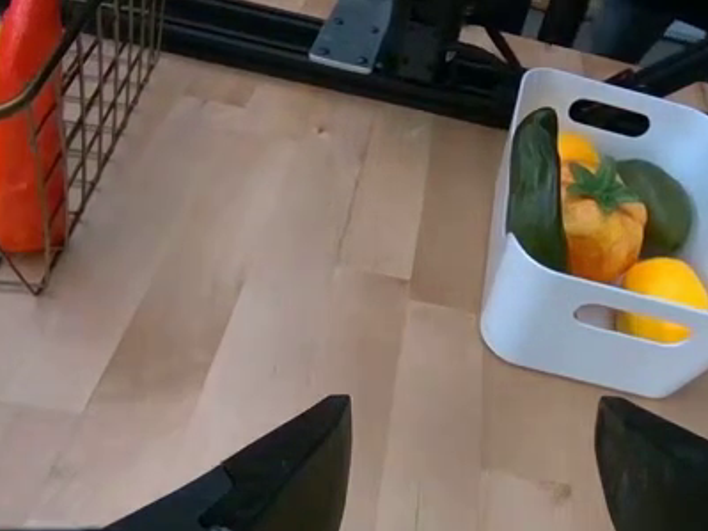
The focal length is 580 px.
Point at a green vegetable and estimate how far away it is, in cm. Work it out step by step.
Pixel: (534, 221)
Endpoints: (509, 193), (559, 189)
Apparent size = sqrt((559 - 509)^2 + (193 - 189)^2) = 50 px
Real size ≈ 2.6 cm
Depth = focal length * real size / apparent size = 580 * 2.6 / 50 = 30.2 cm
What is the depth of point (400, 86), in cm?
45.6
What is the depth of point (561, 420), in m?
0.311
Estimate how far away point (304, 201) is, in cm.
37.5
